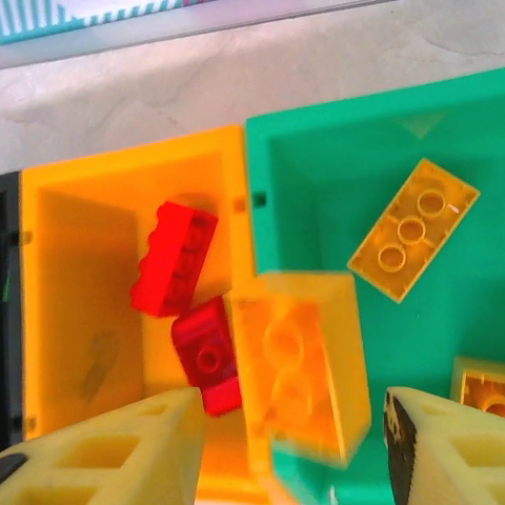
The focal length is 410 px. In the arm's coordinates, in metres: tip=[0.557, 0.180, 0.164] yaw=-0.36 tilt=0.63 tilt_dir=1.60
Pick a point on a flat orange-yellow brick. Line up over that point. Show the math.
Flat orange-yellow brick: at (413, 229)
Going straight down, the gripper lands at: (359, 346)
Error right in the picture ≈ 0.031 m
Error up in the picture ≈ 0.059 m
Picture right, in the arm's axes = (cos(yaw), sin(yaw)) = (cos(-0.36), sin(-0.36)) = (0.936, -0.352)
Picture up, in the arm's axes = (-sin(yaw), cos(yaw)) = (0.352, 0.936)
Move = error right × picture right + error up × picture up = 0.031 × (0.936, -0.352) + 0.059 × (0.352, 0.936) = (0.050, 0.044) m
Target = tip + move = (0.557, 0.180) + (0.050, 0.044) = (0.607, 0.224) m
Length of the move = √(0.050² + 0.044²) = 0.067 m
Already lined up (within 0.02 m)? 0.067 ≥ 0.02, so no
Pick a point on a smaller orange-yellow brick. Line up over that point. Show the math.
Smaller orange-yellow brick: at (499, 391)
Going straight down, the gripper lands at: (359, 346)
Error right in the picture ≈ 0.062 m
Error up in the picture ≈ -0.014 m
Picture right, in the arm's axes = (cos(yaw), sin(yaw)) = (cos(-0.36), sin(-0.36)) = (0.936, -0.352)
Picture up, in the arm's axes = (-sin(yaw), cos(yaw)) = (0.352, 0.936)
Move = error right × picture right + error up × picture up = 0.062 × (0.936, -0.352) + (-0.014) × (0.352, 0.936) = (0.053, -0.035) m
Target = tip + move = (0.557, 0.180) + (0.053, -0.035) = (0.610, 0.145) m
Length of the move = √(0.053² + (-0.035)²) = 0.064 m
Already lined up (within 0.02 m)? 0.064 ≥ 0.02, so no
